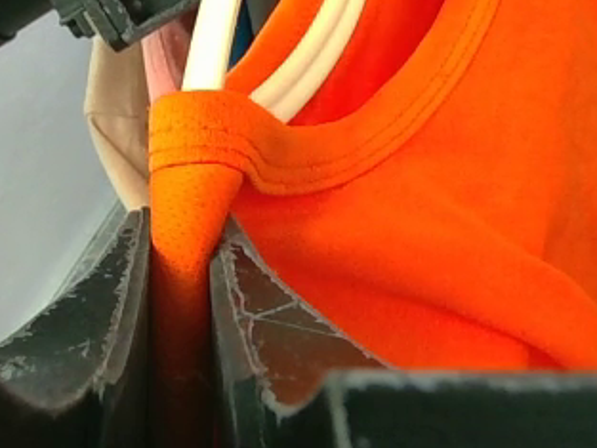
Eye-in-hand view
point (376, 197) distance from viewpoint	17.8 centimeters
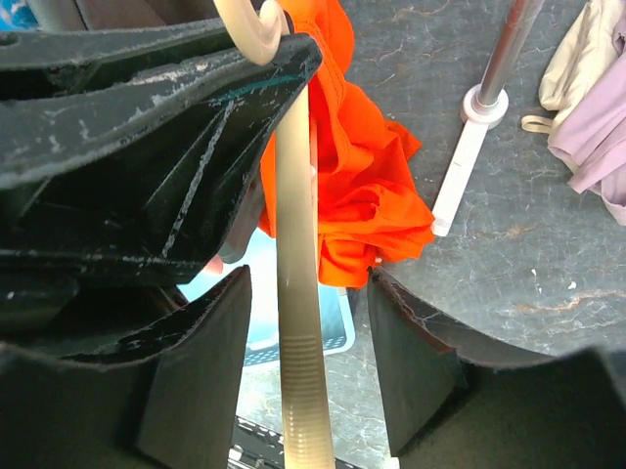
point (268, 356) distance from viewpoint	52.2 centimeters
